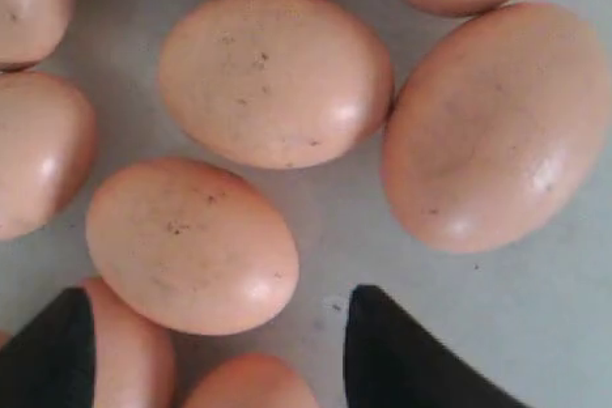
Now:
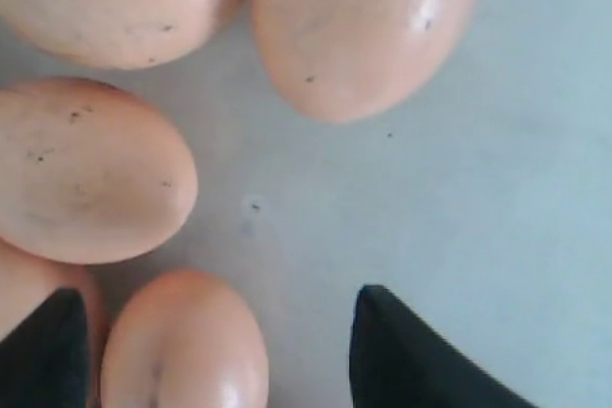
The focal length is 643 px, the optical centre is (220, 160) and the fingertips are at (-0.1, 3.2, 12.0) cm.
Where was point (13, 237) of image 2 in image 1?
[128, 295]
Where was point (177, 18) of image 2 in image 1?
[324, 137]
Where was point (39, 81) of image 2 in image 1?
[182, 163]
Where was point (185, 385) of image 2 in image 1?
out of view
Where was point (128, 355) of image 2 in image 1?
out of view
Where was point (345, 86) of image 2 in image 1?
[462, 224]
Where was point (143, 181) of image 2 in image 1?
[260, 269]
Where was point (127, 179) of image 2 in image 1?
[247, 265]
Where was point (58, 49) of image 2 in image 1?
[213, 141]
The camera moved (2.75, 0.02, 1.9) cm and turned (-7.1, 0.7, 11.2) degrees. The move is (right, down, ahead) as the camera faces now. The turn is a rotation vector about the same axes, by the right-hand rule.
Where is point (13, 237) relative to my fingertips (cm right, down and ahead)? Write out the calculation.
Same point in image 1: (128, 295)
Lens distortion: small
Corrected for the turn = (128, 295) rotated by (7.1, -0.7, -11.2) degrees = (142, 230)
Parallax in x = 142 - 13 = 129 px
Pixels from centre = 142 - 220 = -78 px
Depth = (focal length × move right - pixels from centre × move ahead) / parallax = (643 × 2.75 - (-78) × 1.9) / 129 = (1768.25 - (-148.2)) / 129 = 1916.45 / 129 = 14.9 cm
Right of the camera = (x - centre x) × depth / focal length = (13 - 220) × 14.9 / 643 = -4.8 cm
Down from the camera = (y - centre y) × depth / focal length = (237 - 160) × 14.9 / 643 = 1.8 cm
Offset = (right, down, depth) - fingertips = (-4.8, 1.8, 14.9) - (-0.1, 3.2, 12.0) = (-4.7, -1.4, 2.9) cm
If I closed now, would that point be between the fingertips? no
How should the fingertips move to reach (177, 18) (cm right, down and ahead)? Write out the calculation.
Same point in image 1: (324, 137)
Lens distortion: small
Corrected for the turn = (324, 137) rotated by (7.1, -0.7, -11.2) degrees = (303, 38)
Parallax in x = 303 - 177 = 126 px
Pixels from centre = 303 - 220 = 83 px
Depth = (focal length × move right - pixels from centre × move ahead) / parallax = (643 × 2.75 - 83 × 1.9) / 126 = (1768.25 - 157.7) / 126 = 1610.55 / 126 = 12.8 cm
Right of the camera = (x - centre x) × depth / focal length = (177 - 220) × 12.8 / 643 = -0.9 cm
Down from the camera = (y - centre y) × depth / focal length = (18 - 160) × 12.8 / 643 = -2.8 cm
Offset = (right, down, depth) - fingertips = (-0.9, -2.8, 12.8) - (-0.1, 3.2, 12.0) = (-0.8, -6.0, 0.8) cm
If I closed now, would that point be between the fingertips? no
